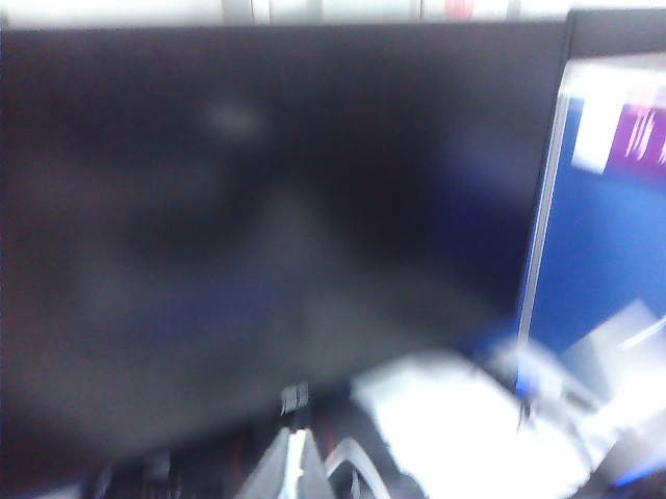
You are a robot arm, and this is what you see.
[request] Verify: the spot at (281, 46) has smaller depth from the camera than the spot at (488, 439). Answer yes or no.
[reply] yes
[request] Verify: the spot at (331, 438) has smaller depth from the camera than the spot at (247, 218). Answer yes or no.
[reply] no
[request] Verify: the spot at (72, 74) has smaller depth from the camera than the spot at (146, 238). Answer yes or no.
[reply] yes
[request] I need to know: is the spot at (184, 250) over 560mm from the camera? Answer yes or no.
[reply] no
